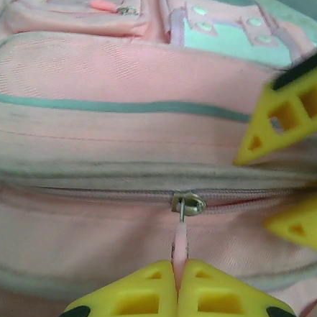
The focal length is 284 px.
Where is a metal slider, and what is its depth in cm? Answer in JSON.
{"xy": [188, 204], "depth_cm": 11.0}
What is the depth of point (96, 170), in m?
0.11
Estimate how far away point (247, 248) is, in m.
0.13
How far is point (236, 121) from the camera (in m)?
0.15
